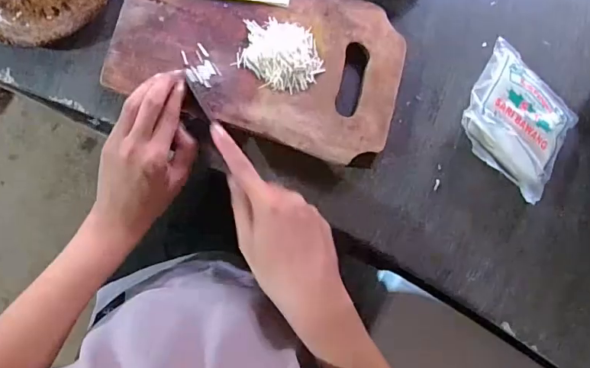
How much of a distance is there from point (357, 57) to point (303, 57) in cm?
5.9

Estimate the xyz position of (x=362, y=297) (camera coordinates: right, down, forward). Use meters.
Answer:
(0.095, 0.145, 0.617)

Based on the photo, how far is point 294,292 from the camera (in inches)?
15.09

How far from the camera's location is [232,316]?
0.393 m

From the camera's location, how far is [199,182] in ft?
1.989

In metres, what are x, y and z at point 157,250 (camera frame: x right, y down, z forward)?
(-0.176, 0.085, 0.577)

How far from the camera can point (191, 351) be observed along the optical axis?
1.110 feet

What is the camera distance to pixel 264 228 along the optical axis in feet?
1.289

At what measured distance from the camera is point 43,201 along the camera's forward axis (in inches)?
51.98

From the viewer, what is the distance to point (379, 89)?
18.67 inches

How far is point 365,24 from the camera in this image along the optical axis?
0.478 meters

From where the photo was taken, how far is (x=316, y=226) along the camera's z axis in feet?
1.322

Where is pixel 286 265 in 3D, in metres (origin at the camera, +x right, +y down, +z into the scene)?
(-0.006, 0.066, 0.386)

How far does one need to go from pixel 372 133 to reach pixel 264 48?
0.442 feet
